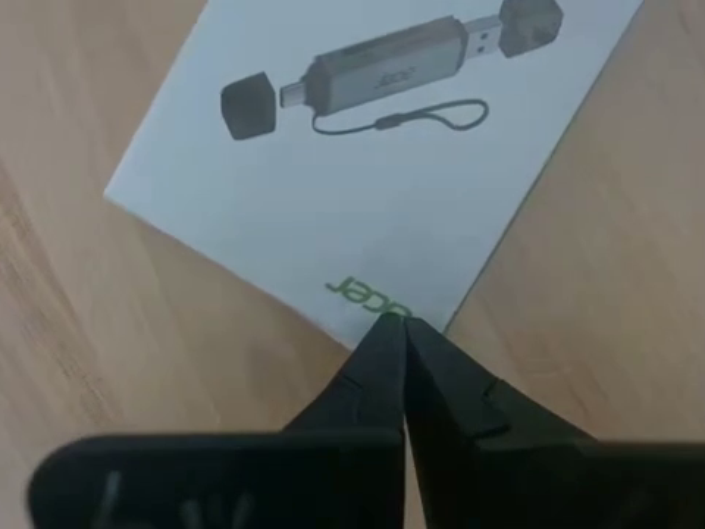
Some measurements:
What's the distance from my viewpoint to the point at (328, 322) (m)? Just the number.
0.103
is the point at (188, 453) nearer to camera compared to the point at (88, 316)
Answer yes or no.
yes
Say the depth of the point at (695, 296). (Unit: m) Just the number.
0.115
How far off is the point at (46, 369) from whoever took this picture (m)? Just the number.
0.120
